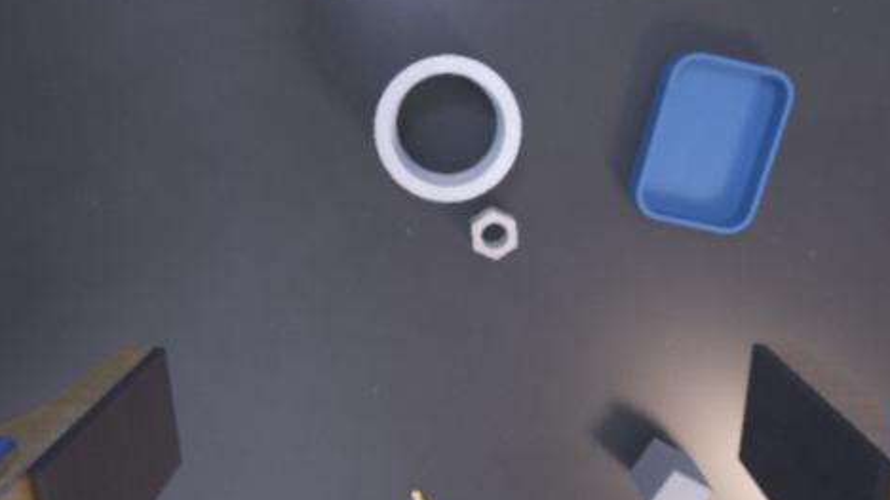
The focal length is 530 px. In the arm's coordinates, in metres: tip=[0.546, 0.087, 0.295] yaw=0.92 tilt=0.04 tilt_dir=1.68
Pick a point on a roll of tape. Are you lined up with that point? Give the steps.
Roll of tape: at (457, 181)
Going straight down, the gripper lands at: (442, 152)
Error right in the image: about 0.010 m
Error up in the image: about -0.016 m
Image right, in the arm's axes = (cos(yaw), sin(yaw)) = (cos(0.92), sin(0.92)) = (0.606, 0.796)
Image up, in the arm's axes = (-sin(yaw), cos(yaw)) = (-0.796, 0.606)
Move = error right * image right + error up * image up = 0.010 * (0.606, 0.796) + (-0.016) * (-0.796, 0.606) = (0.019, -0.002) m
Target = tip + move = (0.546, 0.087) + (0.019, -0.002) = (0.565, 0.085) m
Distance to move = sqrt(0.019^2 + (-0.002)^2) = 0.019 m
Lined up (within 0.02 m)? 0.019 < 0.02, so yes
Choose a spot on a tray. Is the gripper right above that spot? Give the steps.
Tray: at (710, 141)
Going straight down, the gripper lands at: (442, 152)
Error right in the image: about 0.202 m
Error up in the image: about 0.005 m
Image right, in the arm's axes = (cos(yaw), sin(yaw)) = (cos(0.92), sin(0.92)) = (0.606, 0.796)
Image up, in the arm's axes = (-sin(yaw), cos(yaw)) = (-0.796, 0.606)
Move = error right * image right + error up * image up = 0.202 * (0.606, 0.796) + 0.005 * (-0.796, 0.606) = (0.118, 0.164) m
Target = tip + move = (0.546, 0.087) + (0.118, 0.164) = (0.664, 0.251) m
Distance to move = sqrt(0.118^2 + 0.164^2) = 0.202 m
Lined up (within 0.02 m)? 0.202 >= 0.02, so no
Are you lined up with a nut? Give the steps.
Nut: at (493, 246)
Going straight down, the gripper lands at: (442, 152)
Error right in the image: about 0.038 m
Error up in the image: about -0.071 m
Image right, in the arm's axes = (cos(yaw), sin(yaw)) = (cos(0.92), sin(0.92)) = (0.606, 0.796)
Image up, in the arm's axes = (-sin(yaw), cos(yaw)) = (-0.796, 0.606)
Move = error right * image right + error up * image up = 0.038 * (0.606, 0.796) + (-0.071) * (-0.796, 0.606) = (0.080, -0.013) m
Target = tip + move = (0.546, 0.087) + (0.080, -0.013) = (0.626, 0.074) m
Distance to move = sqrt(0.080^2 + (-0.013)^2) = 0.081 m
Lined up (within 0.02 m)? 0.081 >= 0.02, so no
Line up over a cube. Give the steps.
Cube: at (670, 483)
Going straight down, the gripper lands at: (442, 152)
Error right in the image: about 0.174 m
Error up in the image: about -0.258 m
Image right, in the arm's axes = (cos(yaw), sin(yaw)) = (cos(0.92), sin(0.92)) = (0.606, 0.796)
Image up, in the arm's axes = (-sin(yaw), cos(yaw)) = (-0.796, 0.606)
Move = error right * image right + error up * image up = 0.174 * (0.606, 0.796) + (-0.258) * (-0.796, 0.606) = (0.311, -0.018) m
Target = tip + move = (0.546, 0.087) + (0.311, -0.018) = (0.857, 0.069) m
Distance to move = sqrt(0.311^2 + (-0.018)^2) = 0.312 m
Lined up already (within 0.02 m)? 0.312 >= 0.02, so no
